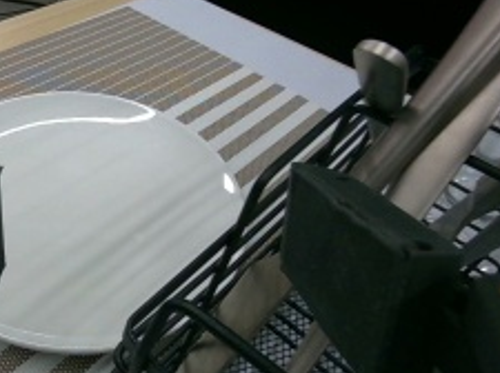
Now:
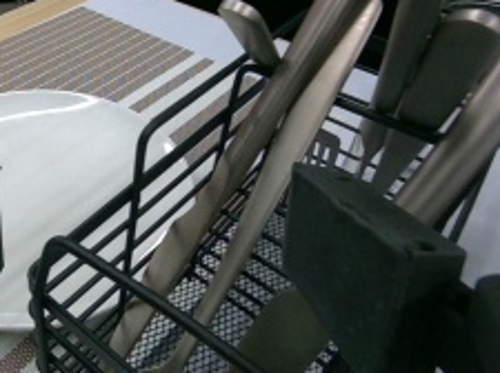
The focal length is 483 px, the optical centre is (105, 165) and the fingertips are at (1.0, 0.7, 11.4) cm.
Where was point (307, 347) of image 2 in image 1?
out of view
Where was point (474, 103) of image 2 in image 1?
out of view
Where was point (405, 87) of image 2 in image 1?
out of view
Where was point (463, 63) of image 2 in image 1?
out of view
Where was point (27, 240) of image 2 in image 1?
[72, 251]
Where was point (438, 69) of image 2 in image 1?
out of view
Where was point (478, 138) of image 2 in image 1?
out of view
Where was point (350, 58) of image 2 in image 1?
[488, 114]
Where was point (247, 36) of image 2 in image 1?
[374, 78]
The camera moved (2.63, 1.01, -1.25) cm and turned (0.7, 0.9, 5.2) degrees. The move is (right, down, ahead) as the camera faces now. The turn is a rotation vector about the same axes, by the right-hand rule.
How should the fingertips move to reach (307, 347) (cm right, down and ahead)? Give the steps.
Same point in image 1: out of view, so can't triangulate
Estimated depth ≈ 14.3 cm
Right of the camera = (x - centre x) × depth / focal length = (307 - 105) × 14.3 / 483 = 6.0 cm
Down from the camera = (y - centre y) × depth / focal length = (347 - 165) × 14.3 / 483 = 5.4 cm
Offset = (right, down, depth) - fingertips = (6.0, 5.4, 14.3) - (1.0, 0.7, 11.4) = (5.0, 4.7, 2.9) cm
Between the fingers? no
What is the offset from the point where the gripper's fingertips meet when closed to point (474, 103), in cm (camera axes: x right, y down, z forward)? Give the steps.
Same point in image 1: out of view, so can't triangulate
Estimated depth ≈ 12.4 cm
Right of the camera = (x - centre x) × depth / focal length = (474 - 105) × 12.4 / 483 = 9.5 cm
Down from the camera = (y - centre y) × depth / focal length = (103 - 165) × 12.4 / 483 = -1.6 cm
Offset = (right, down, depth) - fingertips = (9.5, -1.6, 12.4) - (1.0, 0.7, 11.4) = (8.5, -2.3, 1.0) cm
Between the fingers? no
